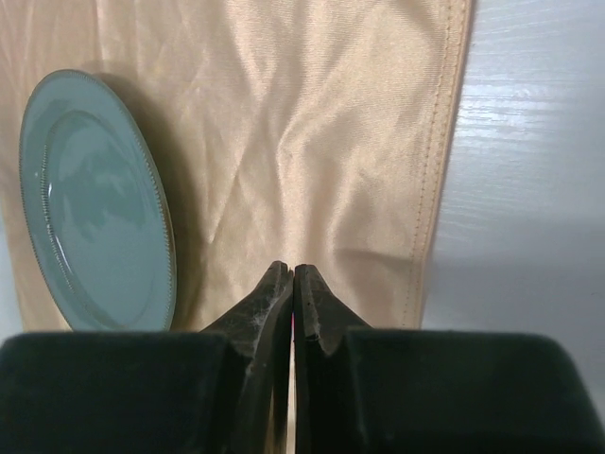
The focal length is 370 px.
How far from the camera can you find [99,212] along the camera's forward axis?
11.35 inches

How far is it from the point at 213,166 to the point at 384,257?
111mm

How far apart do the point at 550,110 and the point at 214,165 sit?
160 mm

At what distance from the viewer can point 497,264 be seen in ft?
0.441

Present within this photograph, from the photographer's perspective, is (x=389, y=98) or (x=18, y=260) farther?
(x=18, y=260)

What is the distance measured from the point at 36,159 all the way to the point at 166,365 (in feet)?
1.193

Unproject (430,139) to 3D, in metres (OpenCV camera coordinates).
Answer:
(0.050, -0.032, 0.140)

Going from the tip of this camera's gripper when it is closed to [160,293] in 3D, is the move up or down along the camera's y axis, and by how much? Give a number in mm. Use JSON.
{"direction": "down", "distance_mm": 27}

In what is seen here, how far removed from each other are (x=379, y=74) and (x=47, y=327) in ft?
1.503

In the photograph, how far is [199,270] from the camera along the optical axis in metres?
0.236

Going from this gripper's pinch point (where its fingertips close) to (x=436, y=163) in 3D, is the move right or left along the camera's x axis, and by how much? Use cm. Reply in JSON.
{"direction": "right", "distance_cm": 5.4}

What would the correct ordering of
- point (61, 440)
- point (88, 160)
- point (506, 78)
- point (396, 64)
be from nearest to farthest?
point (61, 440), point (506, 78), point (396, 64), point (88, 160)

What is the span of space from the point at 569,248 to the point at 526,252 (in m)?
0.013

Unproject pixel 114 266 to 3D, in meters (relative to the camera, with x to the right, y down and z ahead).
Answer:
(-0.145, 0.033, 0.290)

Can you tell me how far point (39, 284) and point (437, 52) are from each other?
1.505 feet

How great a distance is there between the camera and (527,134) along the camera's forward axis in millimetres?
122

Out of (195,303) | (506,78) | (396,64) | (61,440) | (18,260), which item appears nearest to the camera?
(61,440)

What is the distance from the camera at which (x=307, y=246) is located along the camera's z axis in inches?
7.22

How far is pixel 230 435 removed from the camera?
0.040m

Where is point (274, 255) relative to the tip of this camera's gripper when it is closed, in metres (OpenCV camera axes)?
(-0.011, -0.002, 0.048)

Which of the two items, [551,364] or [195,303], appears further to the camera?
[195,303]

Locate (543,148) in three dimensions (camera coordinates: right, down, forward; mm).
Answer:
(80, -25, 120)

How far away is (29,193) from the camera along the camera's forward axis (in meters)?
0.335

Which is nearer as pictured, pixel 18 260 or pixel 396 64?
pixel 396 64

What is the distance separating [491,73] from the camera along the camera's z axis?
0.125 meters

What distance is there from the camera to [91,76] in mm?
236

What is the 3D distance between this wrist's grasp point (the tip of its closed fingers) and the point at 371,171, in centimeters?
5.3
